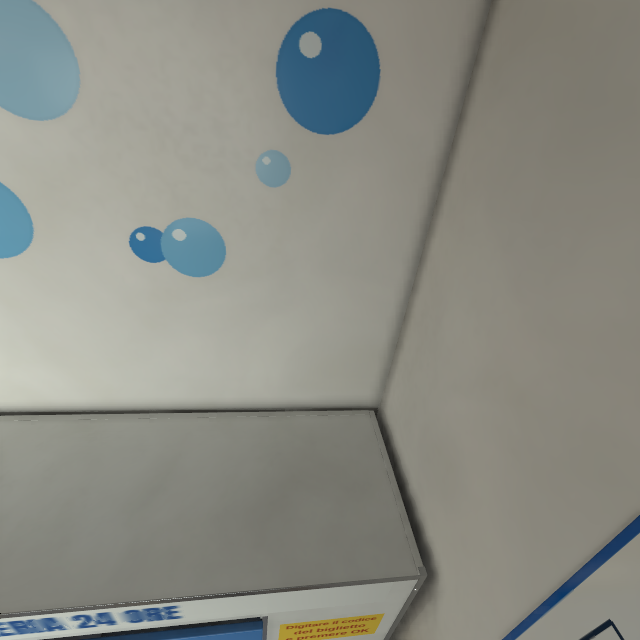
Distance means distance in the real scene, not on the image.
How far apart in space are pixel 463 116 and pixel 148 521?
94.7cm

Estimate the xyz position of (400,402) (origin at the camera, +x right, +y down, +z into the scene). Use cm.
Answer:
(19.6, 20.1, 84.7)

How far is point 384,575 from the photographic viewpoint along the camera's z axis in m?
0.642

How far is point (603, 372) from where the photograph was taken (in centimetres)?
34.1

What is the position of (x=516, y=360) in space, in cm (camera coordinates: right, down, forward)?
(25.9, 5.3, 46.0)

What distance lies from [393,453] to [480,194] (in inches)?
25.07

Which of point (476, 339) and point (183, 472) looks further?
point (183, 472)

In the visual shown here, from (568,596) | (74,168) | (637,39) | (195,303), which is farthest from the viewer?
(195,303)

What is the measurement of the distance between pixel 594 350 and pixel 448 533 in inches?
17.27

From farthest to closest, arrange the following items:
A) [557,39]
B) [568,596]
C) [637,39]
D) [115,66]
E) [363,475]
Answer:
[363,475] > [115,66] > [557,39] > [568,596] > [637,39]

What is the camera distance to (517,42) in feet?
1.552

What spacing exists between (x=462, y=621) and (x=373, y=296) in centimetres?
60.1

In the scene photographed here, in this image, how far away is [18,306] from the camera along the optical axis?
71.3 cm

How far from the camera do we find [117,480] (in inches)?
29.09

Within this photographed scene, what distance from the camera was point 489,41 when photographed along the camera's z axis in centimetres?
53.4

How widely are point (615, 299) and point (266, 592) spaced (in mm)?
680

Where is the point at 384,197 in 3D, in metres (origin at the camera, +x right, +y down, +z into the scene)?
(0.125, -0.238, 0.677)

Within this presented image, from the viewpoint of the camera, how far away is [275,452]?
2.745 feet

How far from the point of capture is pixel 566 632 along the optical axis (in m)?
0.372

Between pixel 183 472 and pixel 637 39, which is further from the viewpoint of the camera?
pixel 183 472

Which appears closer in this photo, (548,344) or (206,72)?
(548,344)

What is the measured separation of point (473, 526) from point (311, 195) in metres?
0.625

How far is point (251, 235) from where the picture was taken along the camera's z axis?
688 millimetres
